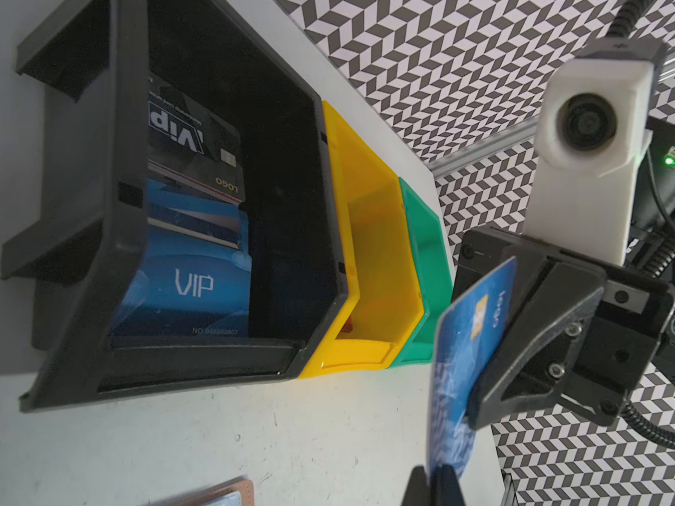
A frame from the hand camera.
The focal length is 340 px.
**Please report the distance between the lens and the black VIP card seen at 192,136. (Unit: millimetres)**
It's 240 mm away.

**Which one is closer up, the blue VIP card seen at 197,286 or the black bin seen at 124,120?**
I'd say the black bin.

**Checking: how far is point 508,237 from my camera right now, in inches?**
It's 6.2 in away.

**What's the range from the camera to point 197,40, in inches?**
About 8.8 in from the camera.

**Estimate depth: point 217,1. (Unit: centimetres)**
Approximately 20.8 cm.

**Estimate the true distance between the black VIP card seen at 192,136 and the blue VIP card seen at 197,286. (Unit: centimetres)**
About 9.1 cm.

